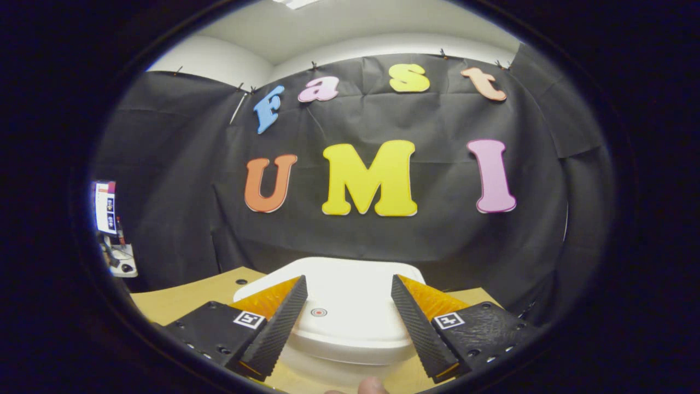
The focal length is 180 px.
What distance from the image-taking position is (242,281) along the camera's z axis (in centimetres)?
58.1

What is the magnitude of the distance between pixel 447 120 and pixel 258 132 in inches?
37.34

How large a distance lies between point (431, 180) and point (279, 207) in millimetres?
621

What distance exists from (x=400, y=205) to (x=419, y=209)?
0.221ft

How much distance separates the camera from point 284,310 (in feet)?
0.28

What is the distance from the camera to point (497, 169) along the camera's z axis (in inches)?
17.22

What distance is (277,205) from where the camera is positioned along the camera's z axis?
2.363 ft

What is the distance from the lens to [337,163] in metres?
0.65

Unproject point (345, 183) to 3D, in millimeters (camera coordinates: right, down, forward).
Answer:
(-24, -87, 637)

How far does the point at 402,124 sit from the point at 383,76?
1.158ft

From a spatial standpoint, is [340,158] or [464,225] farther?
[340,158]

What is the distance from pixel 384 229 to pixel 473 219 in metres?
0.32

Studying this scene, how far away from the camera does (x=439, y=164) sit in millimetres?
537

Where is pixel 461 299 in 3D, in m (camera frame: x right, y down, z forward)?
(0.410, 0.406, 0.461)

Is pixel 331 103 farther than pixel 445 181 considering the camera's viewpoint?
Yes

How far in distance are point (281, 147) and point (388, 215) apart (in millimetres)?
600

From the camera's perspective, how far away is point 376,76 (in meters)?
0.63

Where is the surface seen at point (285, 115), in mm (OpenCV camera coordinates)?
(-349, -524, 756)

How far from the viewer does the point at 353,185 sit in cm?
62.8

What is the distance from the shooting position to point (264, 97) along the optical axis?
32.32 inches

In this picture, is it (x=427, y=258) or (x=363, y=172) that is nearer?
(x=427, y=258)
